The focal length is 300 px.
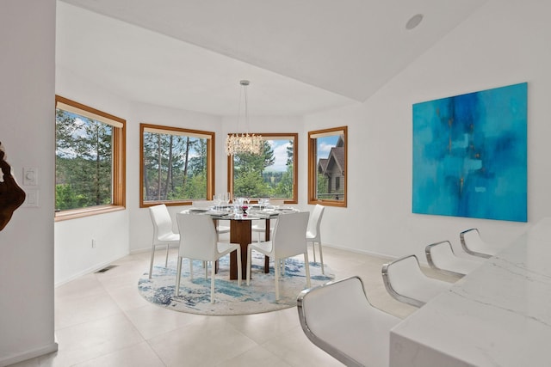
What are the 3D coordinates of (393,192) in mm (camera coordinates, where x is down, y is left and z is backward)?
(136, -1688, -4344)

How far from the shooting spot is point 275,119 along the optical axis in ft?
19.1

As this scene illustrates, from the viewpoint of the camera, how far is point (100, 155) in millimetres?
4215

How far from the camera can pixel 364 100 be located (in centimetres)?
469

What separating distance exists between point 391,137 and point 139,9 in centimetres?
347

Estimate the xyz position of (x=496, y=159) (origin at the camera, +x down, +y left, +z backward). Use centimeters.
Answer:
(-27, -244, -334)

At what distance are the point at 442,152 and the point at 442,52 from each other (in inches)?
49.8

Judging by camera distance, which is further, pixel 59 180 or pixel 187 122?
pixel 187 122

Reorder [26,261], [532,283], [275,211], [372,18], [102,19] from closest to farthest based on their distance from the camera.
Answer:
[532,283] → [26,261] → [102,19] → [372,18] → [275,211]

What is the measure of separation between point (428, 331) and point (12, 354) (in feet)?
8.20

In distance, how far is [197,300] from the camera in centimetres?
288

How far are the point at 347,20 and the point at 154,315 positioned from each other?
3273mm

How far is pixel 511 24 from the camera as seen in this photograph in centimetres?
328

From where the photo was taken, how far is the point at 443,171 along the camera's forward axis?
3.78 meters

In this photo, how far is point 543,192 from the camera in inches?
121

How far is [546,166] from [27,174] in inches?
176

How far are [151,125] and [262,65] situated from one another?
2487 mm

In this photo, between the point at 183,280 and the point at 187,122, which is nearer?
the point at 183,280

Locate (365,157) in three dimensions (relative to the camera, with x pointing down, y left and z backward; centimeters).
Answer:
(-40, -141, -473)

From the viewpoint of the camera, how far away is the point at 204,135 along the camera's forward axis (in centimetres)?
562

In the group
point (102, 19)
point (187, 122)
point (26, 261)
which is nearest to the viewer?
point (26, 261)

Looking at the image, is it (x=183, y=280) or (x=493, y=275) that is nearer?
(x=493, y=275)

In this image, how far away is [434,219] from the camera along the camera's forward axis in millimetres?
3898
